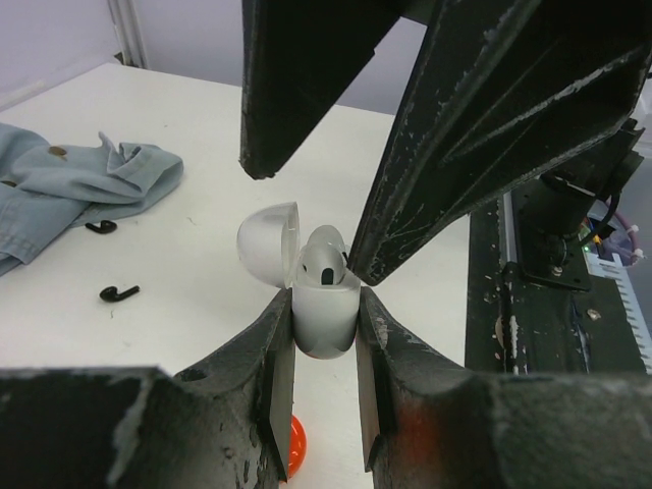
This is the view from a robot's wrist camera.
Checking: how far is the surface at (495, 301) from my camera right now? 0.404 m.
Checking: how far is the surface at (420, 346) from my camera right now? 0.091 m.
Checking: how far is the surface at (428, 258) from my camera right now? 0.430 m.
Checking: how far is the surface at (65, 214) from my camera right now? 0.404 m.
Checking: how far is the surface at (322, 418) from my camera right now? 0.294 m.
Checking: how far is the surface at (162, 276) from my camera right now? 0.382 m.
